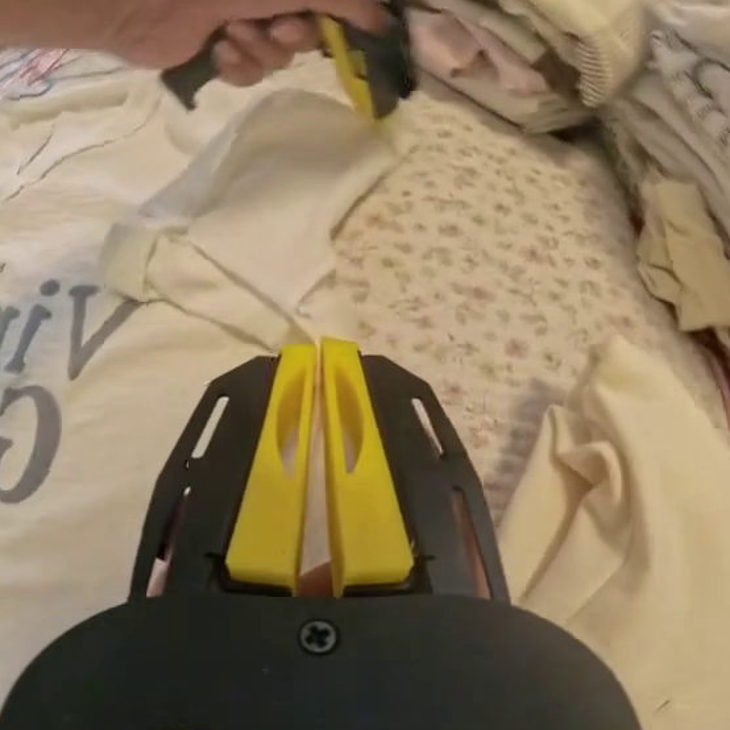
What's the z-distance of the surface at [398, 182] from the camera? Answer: ~25.7 centimetres
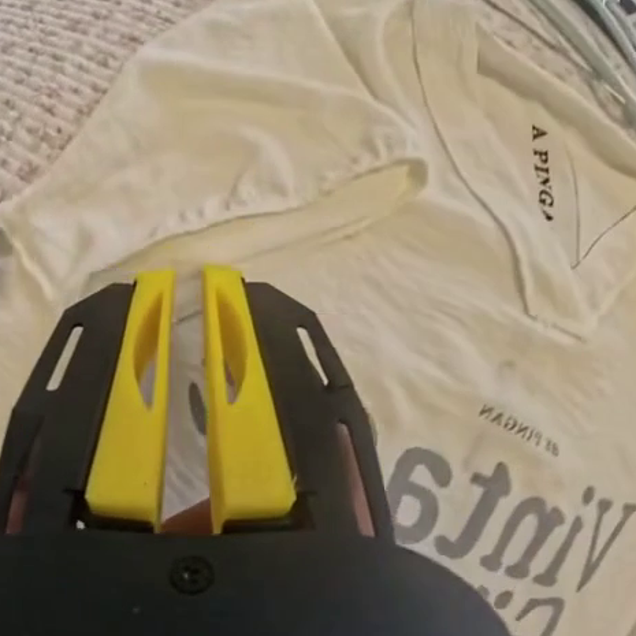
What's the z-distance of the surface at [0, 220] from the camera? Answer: ~15.7 centimetres
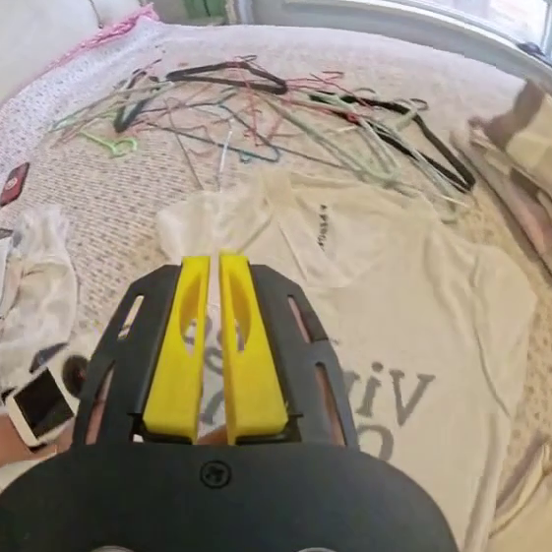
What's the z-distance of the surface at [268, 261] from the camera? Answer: ~39.7 centimetres
